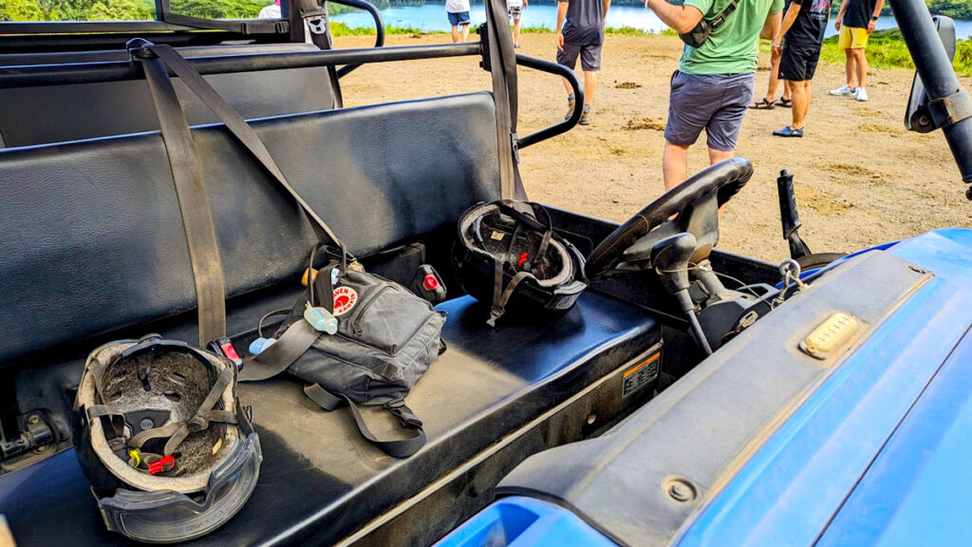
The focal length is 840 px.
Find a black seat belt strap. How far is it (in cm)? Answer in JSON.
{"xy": [191, 202], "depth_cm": 135.7}
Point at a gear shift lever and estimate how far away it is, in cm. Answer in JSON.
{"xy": [679, 277], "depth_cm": 146.6}
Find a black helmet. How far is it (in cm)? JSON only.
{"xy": [164, 438], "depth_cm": 117.8}
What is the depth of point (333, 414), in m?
1.335
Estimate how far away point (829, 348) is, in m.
1.094
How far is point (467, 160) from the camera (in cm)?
182.7
